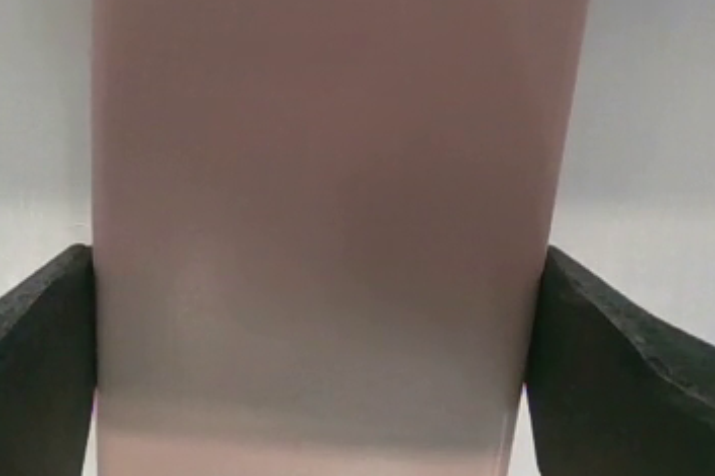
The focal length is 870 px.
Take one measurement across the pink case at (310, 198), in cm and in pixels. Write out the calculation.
True size ~ 6.6 cm
Edge pixels: (94, 196), (552, 202)
Size in the image = sqrt((552 - 94)**2 + (202 - 196)**2) = 458 px
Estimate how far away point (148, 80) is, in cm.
12.0
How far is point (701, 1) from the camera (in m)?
0.164
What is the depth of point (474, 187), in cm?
12.3
